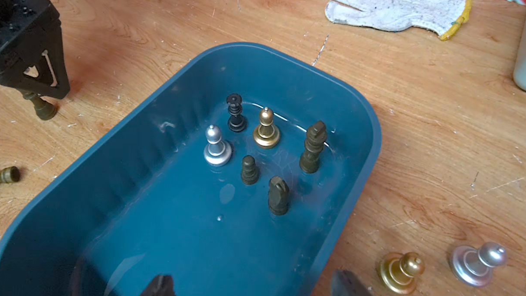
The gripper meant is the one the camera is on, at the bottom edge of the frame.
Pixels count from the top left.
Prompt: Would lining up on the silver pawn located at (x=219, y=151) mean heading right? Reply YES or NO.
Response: NO.

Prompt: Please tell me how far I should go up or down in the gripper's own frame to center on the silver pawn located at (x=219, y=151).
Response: Down: 5.0 cm.

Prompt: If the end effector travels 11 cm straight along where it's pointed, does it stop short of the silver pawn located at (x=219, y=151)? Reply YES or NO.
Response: YES.

